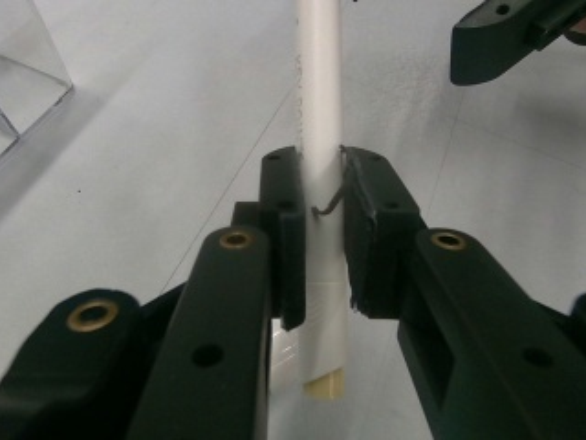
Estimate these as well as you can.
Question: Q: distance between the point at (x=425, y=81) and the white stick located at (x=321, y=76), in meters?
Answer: 0.17 meters.

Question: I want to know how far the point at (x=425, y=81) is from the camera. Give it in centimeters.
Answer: 24 centimeters.

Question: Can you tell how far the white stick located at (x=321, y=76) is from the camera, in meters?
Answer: 0.10 meters.

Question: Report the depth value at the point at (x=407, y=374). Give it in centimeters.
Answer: 15 centimeters.

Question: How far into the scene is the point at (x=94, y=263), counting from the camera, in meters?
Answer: 0.16 meters.

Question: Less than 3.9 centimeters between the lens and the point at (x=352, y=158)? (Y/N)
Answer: N.

